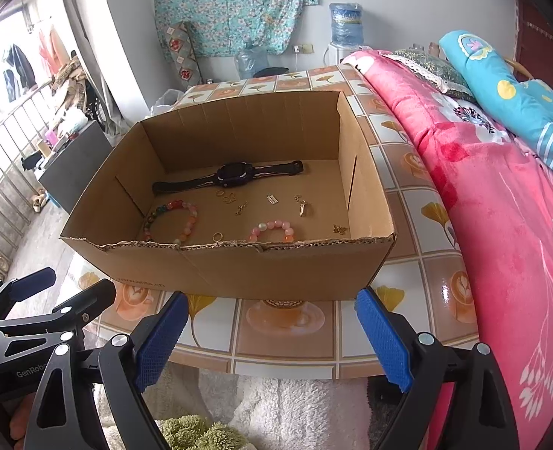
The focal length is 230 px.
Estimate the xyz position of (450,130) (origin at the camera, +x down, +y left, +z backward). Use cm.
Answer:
(-16.6, -30.5, -29.6)

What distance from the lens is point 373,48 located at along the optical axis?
4.730 ft

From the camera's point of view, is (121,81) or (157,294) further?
(121,81)

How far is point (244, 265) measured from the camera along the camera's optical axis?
0.15m

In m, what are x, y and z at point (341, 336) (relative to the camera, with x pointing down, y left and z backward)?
(0.103, -0.061, -0.192)

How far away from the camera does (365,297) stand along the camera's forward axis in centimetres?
10.1

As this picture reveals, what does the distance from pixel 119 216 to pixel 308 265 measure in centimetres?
25.8

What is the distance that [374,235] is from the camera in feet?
0.52

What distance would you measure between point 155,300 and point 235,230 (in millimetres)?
129

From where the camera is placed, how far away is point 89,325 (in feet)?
0.71

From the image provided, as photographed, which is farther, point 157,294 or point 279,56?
point 279,56

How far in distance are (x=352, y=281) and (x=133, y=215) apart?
11.62 inches

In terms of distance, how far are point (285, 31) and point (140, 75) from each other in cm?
119.1

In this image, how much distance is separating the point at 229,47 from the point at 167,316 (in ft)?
7.06

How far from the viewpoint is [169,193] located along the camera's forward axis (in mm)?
336

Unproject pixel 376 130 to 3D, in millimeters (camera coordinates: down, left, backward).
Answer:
(-166, -176, -355)

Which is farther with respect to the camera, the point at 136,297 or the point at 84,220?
the point at 136,297

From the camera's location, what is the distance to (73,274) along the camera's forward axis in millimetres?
264

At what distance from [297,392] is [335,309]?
0.09 meters

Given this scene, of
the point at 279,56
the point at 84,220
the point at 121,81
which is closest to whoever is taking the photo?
the point at 84,220

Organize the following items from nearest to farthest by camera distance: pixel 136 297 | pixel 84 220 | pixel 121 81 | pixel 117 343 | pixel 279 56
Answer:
pixel 117 343
pixel 84 220
pixel 136 297
pixel 121 81
pixel 279 56

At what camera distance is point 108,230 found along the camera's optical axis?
9.25 inches

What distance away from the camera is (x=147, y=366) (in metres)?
0.06
